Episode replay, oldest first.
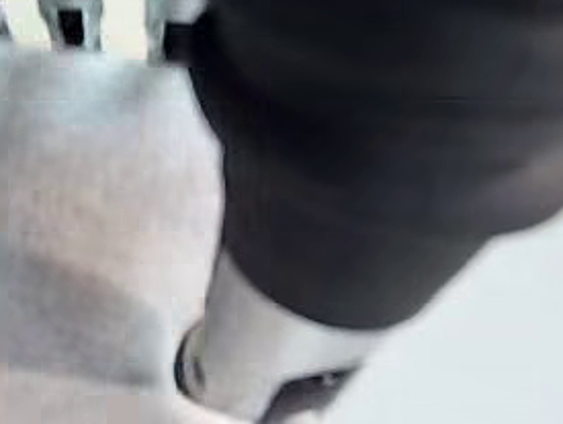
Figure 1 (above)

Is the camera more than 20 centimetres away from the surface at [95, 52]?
no
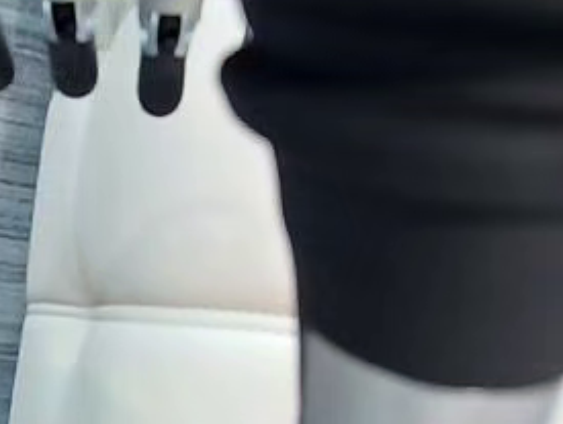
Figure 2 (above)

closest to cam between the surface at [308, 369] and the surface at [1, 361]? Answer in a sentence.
The nearer to the camera, of the surface at [308, 369] and the surface at [1, 361], is the surface at [308, 369].
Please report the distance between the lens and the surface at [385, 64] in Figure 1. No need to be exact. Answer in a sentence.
The surface at [385, 64] in Figure 1 sits 5 centimetres from the camera.
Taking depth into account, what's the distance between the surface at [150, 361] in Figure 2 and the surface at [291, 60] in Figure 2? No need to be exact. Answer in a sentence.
The vector from the surface at [150, 361] in Figure 2 to the surface at [291, 60] in Figure 2 has a length of 25 centimetres.
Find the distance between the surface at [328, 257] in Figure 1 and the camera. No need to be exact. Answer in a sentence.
From where the picture was taken, the surface at [328, 257] in Figure 1 is about 7 centimetres away.
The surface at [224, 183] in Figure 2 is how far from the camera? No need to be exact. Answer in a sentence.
From where the picture was taken, the surface at [224, 183] in Figure 2 is about 30 centimetres away.
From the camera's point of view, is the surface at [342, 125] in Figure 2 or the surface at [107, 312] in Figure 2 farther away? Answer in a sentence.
Of the pair the surface at [107, 312] in Figure 2 and the surface at [342, 125] in Figure 2, the one farther out is the surface at [107, 312] in Figure 2.
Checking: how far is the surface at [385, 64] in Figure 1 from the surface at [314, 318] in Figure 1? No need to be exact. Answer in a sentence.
The straight-line distance between the surface at [385, 64] in Figure 1 and the surface at [314, 318] in Figure 1 is 4 centimetres.
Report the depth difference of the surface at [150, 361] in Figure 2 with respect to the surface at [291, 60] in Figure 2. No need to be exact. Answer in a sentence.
Seen from the camera, the surface at [150, 361] in Figure 2 lies further off than the surface at [291, 60] in Figure 2 by about 22 centimetres.
